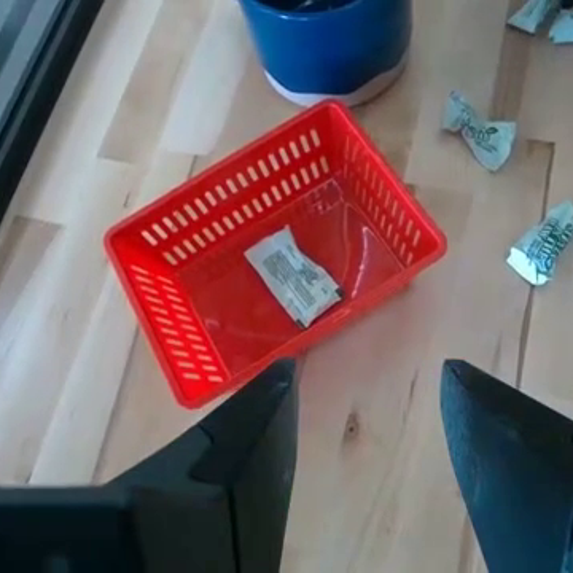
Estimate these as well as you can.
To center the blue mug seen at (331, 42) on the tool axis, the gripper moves 0.7 cm to the left and 8.9 cm up.
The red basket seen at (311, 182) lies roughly 23.4 cm from the fingertips.
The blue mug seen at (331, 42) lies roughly 24.0 cm from the fingertips.
